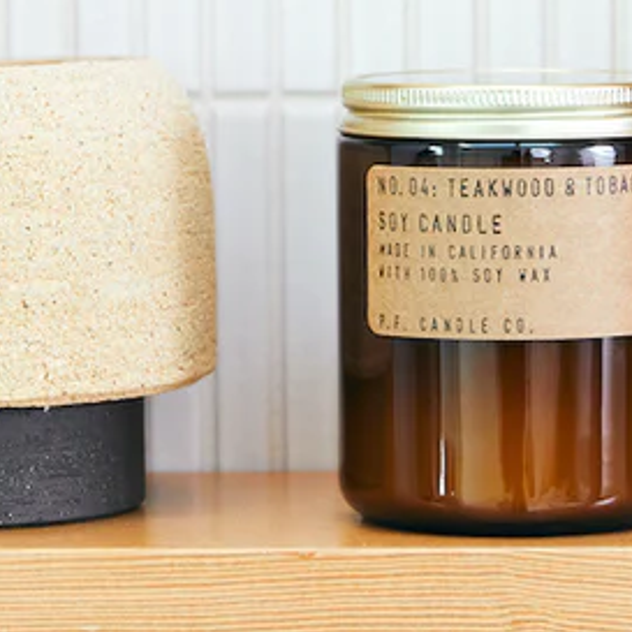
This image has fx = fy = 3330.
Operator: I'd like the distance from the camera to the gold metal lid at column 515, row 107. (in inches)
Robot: Around 25.9 in.
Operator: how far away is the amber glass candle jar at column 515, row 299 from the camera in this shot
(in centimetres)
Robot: About 65.2 cm.
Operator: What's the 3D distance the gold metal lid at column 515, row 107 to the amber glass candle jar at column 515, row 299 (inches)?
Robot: 1.5 in or so.
